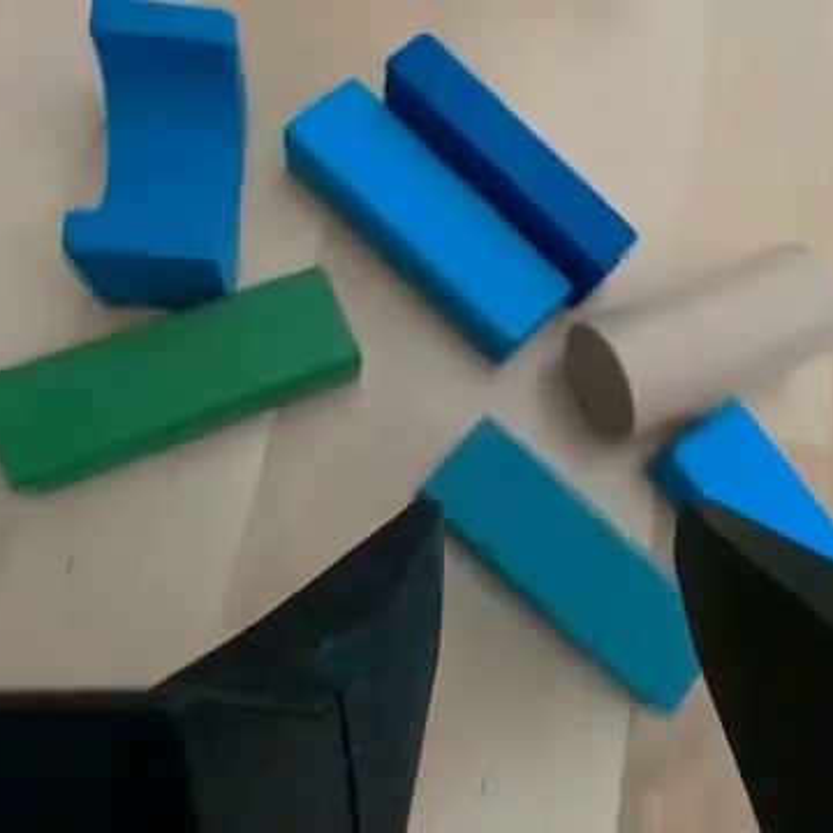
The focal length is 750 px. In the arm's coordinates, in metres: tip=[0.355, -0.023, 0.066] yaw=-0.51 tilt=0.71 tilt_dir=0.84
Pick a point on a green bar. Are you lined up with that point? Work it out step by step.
Green bar: at (98, 406)
Where the gripper would land, going straight down: (470, 591)
Error right in the picture ≈ -0.080 m
Error up in the picture ≈ 0.034 m
Picture right, in the arm's axes = (cos(yaw), sin(yaw)) = (cos(-0.51), sin(-0.51)) = (0.873, -0.488)
Picture up, in the arm's axes = (-sin(yaw), cos(yaw)) = (0.488, 0.873)
Move = error right · picture right + error up · picture up = -0.080 · (0.873, -0.488) + 0.034 · (0.488, 0.873) = (-0.053, 0.069) m
Target = tip + move = (0.355, -0.023) + (-0.053, 0.069) = (0.302, 0.046) m
Length of the move = √((-0.053)² + 0.069²) = 0.087 m
Lined up (within 0.02 m)? 0.087 ≥ 0.02, so no
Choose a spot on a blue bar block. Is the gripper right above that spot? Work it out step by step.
Blue bar block: at (359, 160)
Where the gripper would land, going straight down: (470, 591)
Error right in the picture ≈ -0.030 m
Error up in the picture ≈ 0.097 m
Picture right, in the arm's axes = (cos(yaw), sin(yaw)) = (cos(-0.51), sin(-0.51)) = (0.873, -0.488)
Picture up, in the arm's axes = (-sin(yaw), cos(yaw)) = (0.488, 0.873)
Move = error right · picture right + error up · picture up = -0.030 · (0.873, -0.488) + 0.097 · (0.488, 0.873) = (0.021, 0.099) m
Target = tip + move = (0.355, -0.023) + (0.021, 0.099) = (0.376, 0.076) m
Length of the move = √(0.021² + 0.099²) = 0.101 m
Lined up (within 0.02 m)? 0.101 ≥ 0.02, so no
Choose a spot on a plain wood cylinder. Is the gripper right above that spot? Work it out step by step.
Plain wood cylinder: at (674, 350)
Where the gripper would land, going straight down: (470, 591)
Error right in the picture ≈ 0.041 m
Error up in the picture ≈ 0.050 m
Picture right, in the arm's axes = (cos(yaw), sin(yaw)) = (cos(-0.51), sin(-0.51)) = (0.873, -0.488)
Picture up, in the arm's axes = (-sin(yaw), cos(yaw)) = (0.488, 0.873)
Move = error right · picture right + error up · picture up = 0.041 · (0.873, -0.488) + 0.050 · (0.488, 0.873) = (0.060, 0.024) m
Target = tip + move = (0.355, -0.023) + (0.060, 0.024) = (0.415, 0.001) m
Length of the move = √(0.060² + 0.024²) = 0.065 m
Lined up (within 0.02 m)? 0.065 ≥ 0.02, so no
